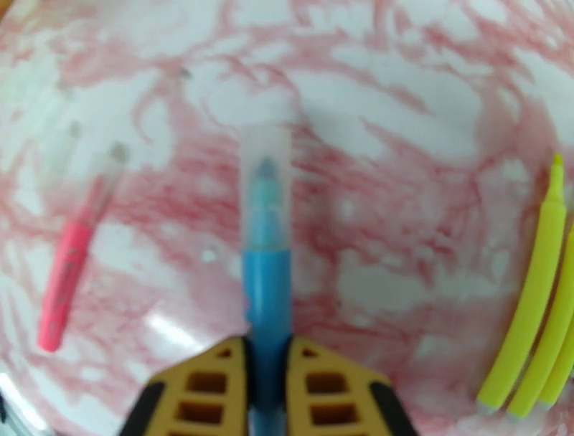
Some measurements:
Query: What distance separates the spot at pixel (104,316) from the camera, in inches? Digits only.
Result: 5.1
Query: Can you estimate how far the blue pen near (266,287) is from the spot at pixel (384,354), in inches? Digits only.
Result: 2.5
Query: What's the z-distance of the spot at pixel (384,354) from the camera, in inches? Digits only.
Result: 4.1
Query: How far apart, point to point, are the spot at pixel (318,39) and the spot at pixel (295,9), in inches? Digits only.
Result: 0.9
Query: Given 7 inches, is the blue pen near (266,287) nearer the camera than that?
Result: Yes.
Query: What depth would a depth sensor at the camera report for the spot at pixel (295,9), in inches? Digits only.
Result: 4.9
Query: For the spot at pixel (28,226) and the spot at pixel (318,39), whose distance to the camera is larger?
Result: spot at pixel (28,226)
